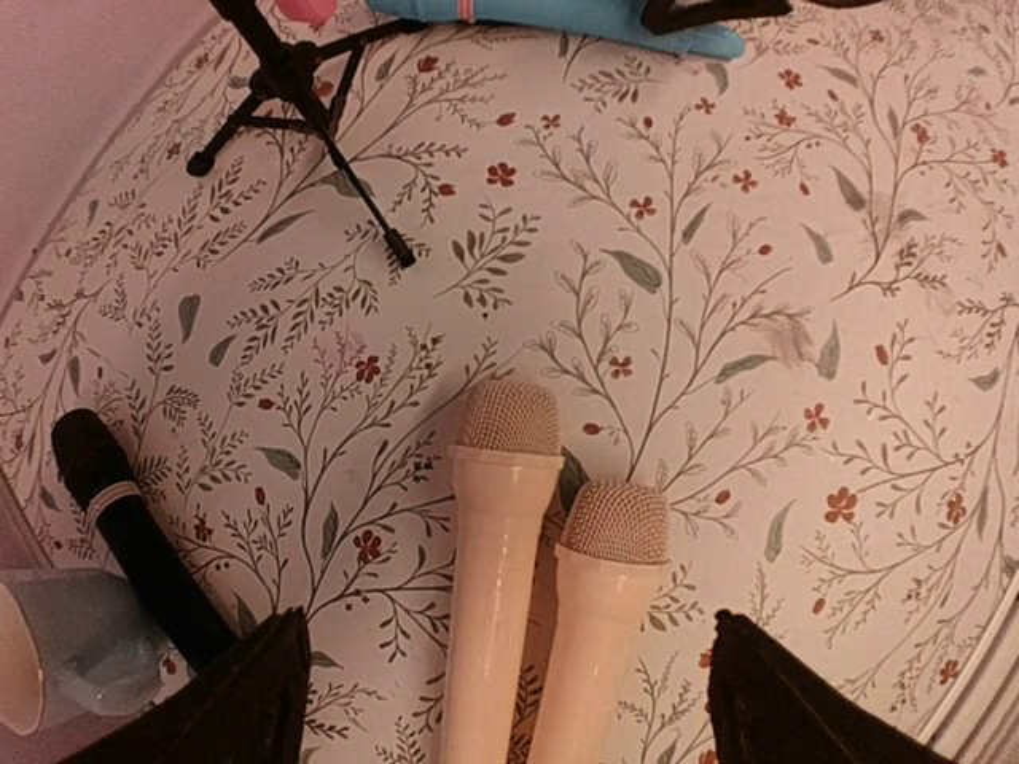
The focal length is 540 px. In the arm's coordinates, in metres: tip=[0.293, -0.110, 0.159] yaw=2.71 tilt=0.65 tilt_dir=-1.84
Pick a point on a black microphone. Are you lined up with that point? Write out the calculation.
Black microphone: pixel (93, 465)
Spot straight below the gripper: (548, 549)
Error right in the image: about -0.258 m
Error up in the image: about 0.031 m
Image right, in the arm's axes = (cos(yaw), sin(yaw)) = (cos(2.71), sin(2.71)) = (-0.908, 0.418)
Image up, in the arm's axes = (-sin(yaw), cos(yaw)) = (-0.418, -0.908)
Move = error right * image right + error up * image up = -0.258 * (-0.908, 0.418) + 0.031 * (-0.418, -0.908) = (0.221, -0.136) m
Target = tip + move = (0.293, -0.110) + (0.221, -0.136) = (0.514, -0.246) m
Length of the move = sqrt(0.221^2 + (-0.136)^2) = 0.259 m
Lined up (within 0.02 m)? 0.259 >= 0.02, so no
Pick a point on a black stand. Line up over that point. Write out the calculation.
Black stand: pixel (284, 75)
Spot straight below the gripper: (548, 549)
Error right in the image: about -0.126 m
Error up in the image: about 0.230 m
Image right, in the arm's axes = (cos(yaw), sin(yaw)) = (cos(2.71), sin(2.71)) = (-0.908, 0.418)
Image up, in the arm's axes = (-sin(yaw), cos(yaw)) = (-0.418, -0.908)
Move = error right * image right + error up * image up = -0.126 * (-0.908, 0.418) + 0.230 * (-0.418, -0.908) = (0.018, -0.262) m
Target = tip + move = (0.293, -0.110) + (0.018, -0.262) = (0.311, -0.372) m
Length of the move = sqrt(0.018^2 + (-0.262)^2) = 0.263 m
Already lined up (within 0.02 m)? 0.263 >= 0.02, so no
